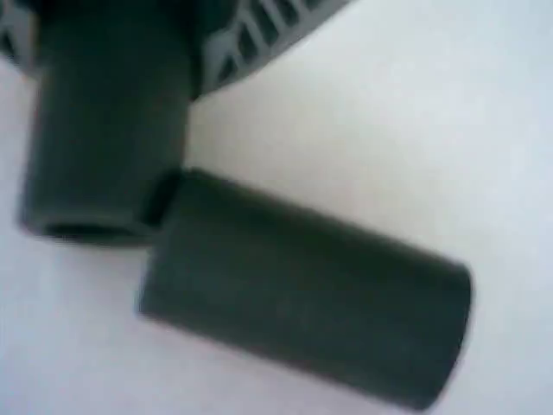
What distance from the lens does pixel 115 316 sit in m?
0.14

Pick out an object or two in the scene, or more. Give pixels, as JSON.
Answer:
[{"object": "held sleeve", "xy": [104, 130]}]

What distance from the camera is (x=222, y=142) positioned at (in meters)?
0.13

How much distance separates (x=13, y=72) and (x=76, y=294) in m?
0.08

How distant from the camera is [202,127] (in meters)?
0.13

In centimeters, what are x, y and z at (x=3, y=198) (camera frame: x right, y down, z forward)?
(-9.5, -0.3, 13.1)

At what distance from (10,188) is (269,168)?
0.09 meters

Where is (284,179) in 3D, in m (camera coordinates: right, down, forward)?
(-0.001, -0.010, 0.130)

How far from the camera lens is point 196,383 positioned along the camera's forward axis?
14.8 cm

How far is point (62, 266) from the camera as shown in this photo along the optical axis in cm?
13.6

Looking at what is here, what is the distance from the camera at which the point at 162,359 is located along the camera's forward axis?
0.14m

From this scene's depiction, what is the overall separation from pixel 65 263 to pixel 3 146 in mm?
43

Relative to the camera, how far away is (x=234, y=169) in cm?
12.9

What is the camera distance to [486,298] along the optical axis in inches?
5.60

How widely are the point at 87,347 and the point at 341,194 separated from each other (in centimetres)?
10.8
